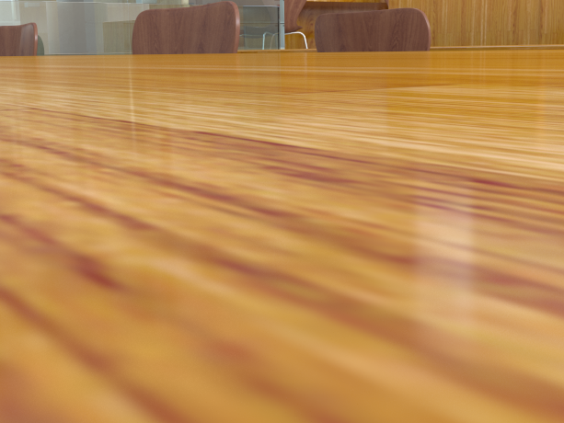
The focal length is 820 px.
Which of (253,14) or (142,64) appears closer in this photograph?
(142,64)

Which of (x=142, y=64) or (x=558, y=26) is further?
(x=558, y=26)

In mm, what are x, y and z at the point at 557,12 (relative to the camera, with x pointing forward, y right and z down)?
(2799, 931, -677)

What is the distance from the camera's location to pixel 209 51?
4.67 ft

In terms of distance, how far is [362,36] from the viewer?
189 cm

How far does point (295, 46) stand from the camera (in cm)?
574

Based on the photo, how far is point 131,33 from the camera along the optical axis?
10.7 feet

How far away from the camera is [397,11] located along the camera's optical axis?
1.80m

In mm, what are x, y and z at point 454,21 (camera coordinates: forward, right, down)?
(3172, 667, -735)

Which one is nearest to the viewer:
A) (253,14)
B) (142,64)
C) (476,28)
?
(142,64)

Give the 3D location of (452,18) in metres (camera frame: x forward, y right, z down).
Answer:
(3.18, 0.66, -0.75)

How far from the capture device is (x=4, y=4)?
9.51ft

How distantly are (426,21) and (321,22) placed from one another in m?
0.35

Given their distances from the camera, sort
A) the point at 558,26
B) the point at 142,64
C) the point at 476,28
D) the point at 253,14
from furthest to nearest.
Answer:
the point at 253,14 > the point at 476,28 > the point at 558,26 > the point at 142,64

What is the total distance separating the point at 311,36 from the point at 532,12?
10.00 ft

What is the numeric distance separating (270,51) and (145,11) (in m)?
0.96

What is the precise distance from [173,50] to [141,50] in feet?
0.38

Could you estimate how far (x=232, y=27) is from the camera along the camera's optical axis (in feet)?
4.43

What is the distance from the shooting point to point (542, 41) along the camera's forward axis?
2.86 m

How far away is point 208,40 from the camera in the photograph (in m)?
1.43

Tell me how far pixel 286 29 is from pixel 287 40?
2.61 ft

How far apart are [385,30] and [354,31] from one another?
0.10m
